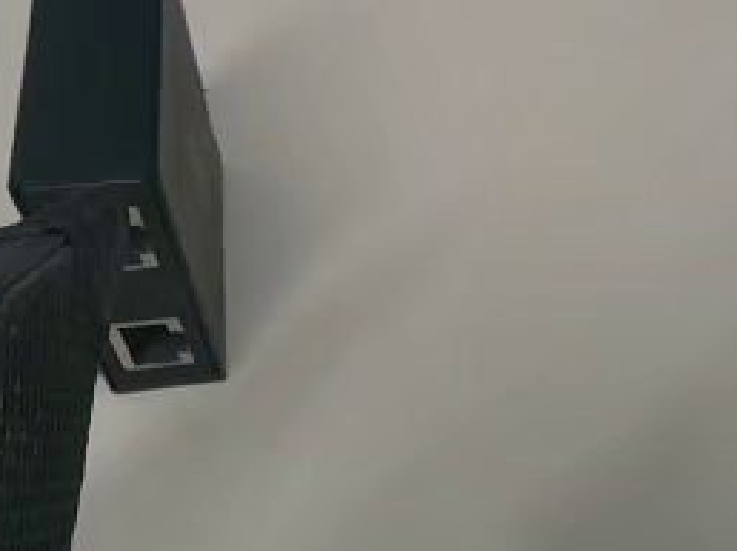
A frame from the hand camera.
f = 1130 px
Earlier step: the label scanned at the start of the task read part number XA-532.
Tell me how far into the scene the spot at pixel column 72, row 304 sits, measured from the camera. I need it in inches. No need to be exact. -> The spot at pixel column 72, row 304 sits about 4 inches away.
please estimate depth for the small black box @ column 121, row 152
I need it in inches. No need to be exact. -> Close to 6 inches.
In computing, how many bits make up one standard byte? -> Eight bits
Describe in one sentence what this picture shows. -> A dark box-shaped device with sockets on one end rests against a plain pale surface, with a black ridged gripper finger reaching in from the left.
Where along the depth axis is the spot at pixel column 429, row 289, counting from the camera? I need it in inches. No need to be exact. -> Somewhere near 7 inches.
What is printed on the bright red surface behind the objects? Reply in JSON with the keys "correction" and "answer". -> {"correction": "The surface is pale grey or off-white, not bright red", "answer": "No printing is visible on it"}
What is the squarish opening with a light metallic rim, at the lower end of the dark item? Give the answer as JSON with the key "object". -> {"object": "a socket that looks like an Ethernet port"}
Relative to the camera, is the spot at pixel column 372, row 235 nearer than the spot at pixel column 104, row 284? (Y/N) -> N
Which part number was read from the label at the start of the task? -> XA-532
